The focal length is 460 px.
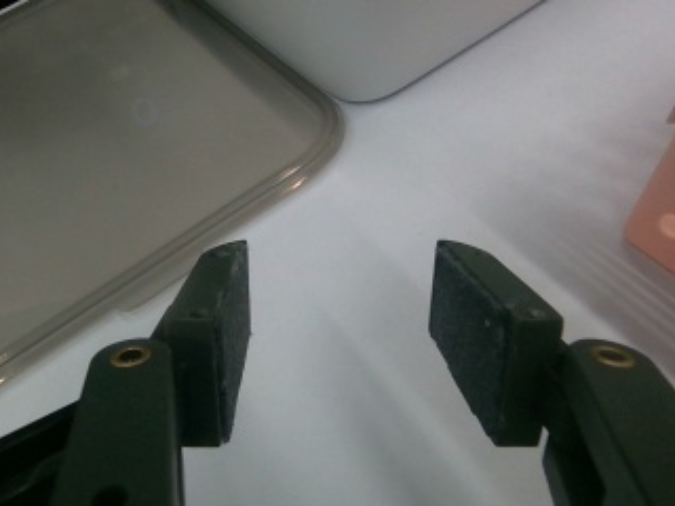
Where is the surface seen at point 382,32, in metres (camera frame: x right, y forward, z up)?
(0.020, 0.203, 0.097)

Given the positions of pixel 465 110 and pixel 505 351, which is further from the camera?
pixel 465 110

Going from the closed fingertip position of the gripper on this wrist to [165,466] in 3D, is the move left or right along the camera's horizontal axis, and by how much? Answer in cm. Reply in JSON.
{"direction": "left", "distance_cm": 2.0}

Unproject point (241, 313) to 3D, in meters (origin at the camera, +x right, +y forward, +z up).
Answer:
(-0.020, 0.094, -0.012)

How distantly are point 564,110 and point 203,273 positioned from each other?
19.6cm

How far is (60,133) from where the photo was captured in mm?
261

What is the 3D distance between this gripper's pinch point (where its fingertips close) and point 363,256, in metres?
0.078

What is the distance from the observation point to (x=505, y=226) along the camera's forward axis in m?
0.189

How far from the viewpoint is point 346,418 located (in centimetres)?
15.7

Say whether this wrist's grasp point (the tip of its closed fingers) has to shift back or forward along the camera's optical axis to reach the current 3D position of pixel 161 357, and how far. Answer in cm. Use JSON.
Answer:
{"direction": "back", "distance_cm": 4.3}

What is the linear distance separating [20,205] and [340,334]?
0.189 meters

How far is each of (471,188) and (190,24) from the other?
0.226 m

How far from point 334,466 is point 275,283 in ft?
0.242

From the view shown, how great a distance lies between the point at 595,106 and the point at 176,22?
0.262 m

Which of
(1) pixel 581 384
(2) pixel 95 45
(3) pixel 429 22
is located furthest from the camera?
(2) pixel 95 45

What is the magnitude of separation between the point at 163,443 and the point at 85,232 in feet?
0.634

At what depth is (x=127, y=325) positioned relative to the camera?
0.615 ft

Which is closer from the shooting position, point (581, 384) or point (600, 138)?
point (581, 384)

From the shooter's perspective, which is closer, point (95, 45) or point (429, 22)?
point (429, 22)

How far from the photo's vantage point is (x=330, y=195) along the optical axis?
0.688 feet

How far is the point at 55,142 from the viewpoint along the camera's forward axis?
0.258 meters

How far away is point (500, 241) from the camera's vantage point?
18.5 centimetres

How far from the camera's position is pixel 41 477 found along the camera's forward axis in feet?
0.192

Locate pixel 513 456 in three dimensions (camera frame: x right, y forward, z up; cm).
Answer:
(5.4, 14.5, -6.3)

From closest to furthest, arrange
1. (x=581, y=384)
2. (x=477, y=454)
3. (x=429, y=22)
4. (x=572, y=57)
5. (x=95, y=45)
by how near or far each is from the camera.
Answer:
(x=581, y=384), (x=477, y=454), (x=429, y=22), (x=572, y=57), (x=95, y=45)

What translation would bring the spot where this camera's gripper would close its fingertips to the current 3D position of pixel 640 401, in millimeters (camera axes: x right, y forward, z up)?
(38, -52, -13)

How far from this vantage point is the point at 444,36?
0.737 feet
